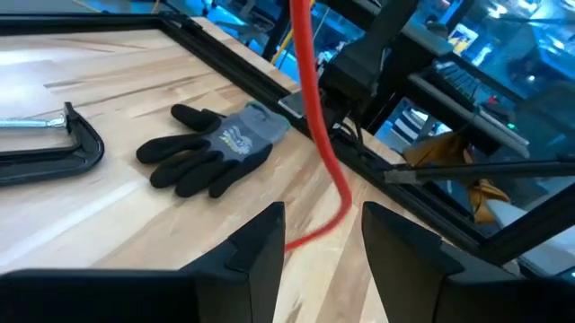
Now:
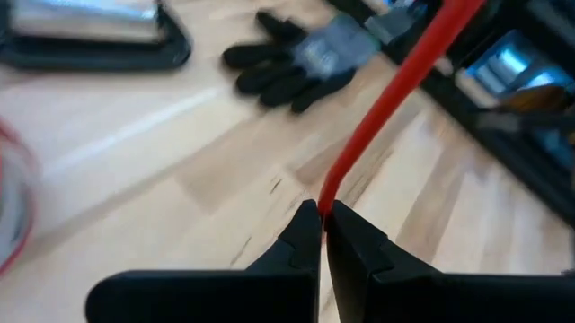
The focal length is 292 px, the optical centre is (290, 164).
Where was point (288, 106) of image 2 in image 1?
[206, 192]
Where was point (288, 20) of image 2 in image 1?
[206, 108]
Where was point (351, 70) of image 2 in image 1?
[267, 148]
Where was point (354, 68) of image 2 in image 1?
[270, 146]
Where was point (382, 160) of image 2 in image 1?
[302, 228]
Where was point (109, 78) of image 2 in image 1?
[7, 191]
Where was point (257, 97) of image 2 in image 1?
[173, 188]
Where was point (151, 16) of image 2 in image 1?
[60, 123]
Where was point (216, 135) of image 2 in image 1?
[130, 233]
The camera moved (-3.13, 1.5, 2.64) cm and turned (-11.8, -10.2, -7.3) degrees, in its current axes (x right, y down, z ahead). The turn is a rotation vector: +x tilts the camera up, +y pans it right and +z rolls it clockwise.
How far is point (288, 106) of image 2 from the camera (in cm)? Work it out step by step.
In image 1: (206, 192)
Lens distortion: small
Corrected for the turn = (206, 192) rotated by (11.8, 10.2, 7.3) degrees = (261, 124)
Disparity in x = 261 - 288 = -27 px
Pixels from centre = 261 - 290 = -29 px
Depth = (focal length × move right - pixels from centre × move ahead) / disparity = (292 × (-3.13) - (-29) × 2.64) / (-27) = (-913.96 - (-76.56)) / (-27) = -837.4 / (-27) = 31.0 cm
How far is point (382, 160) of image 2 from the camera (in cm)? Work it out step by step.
In image 1: (302, 228)
Lens distortion: small
Corrected for the turn = (302, 228) rotated by (11.8, 10.2, 7.3) degrees = (350, 172)
Disparity in x = 350 - 382 = -32 px
Pixels from centre = 350 - 290 = 60 px
Depth = (focal length × move right - pixels from centre × move ahead) / disparity = (292 × (-3.13) - 60 × 2.64) / (-32) = (-913.96 - 158.4) / (-32) = -1072.36 / (-32) = 33.5 cm
